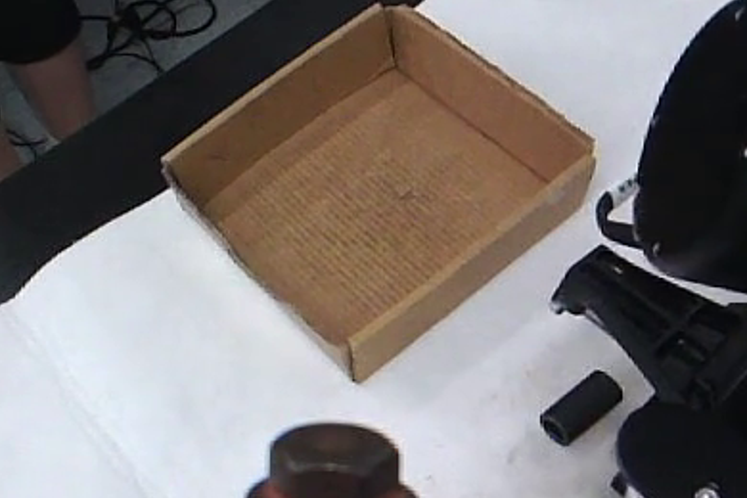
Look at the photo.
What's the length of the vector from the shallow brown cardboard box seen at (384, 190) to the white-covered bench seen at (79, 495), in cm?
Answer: Approximately 21.9 centimeters.
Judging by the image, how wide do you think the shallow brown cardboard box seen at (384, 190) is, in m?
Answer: Approximately 0.163 meters.
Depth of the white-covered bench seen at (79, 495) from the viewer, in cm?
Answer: Approximately 44.0 centimeters.
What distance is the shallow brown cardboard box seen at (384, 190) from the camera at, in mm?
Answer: Approximately 500 millimeters.
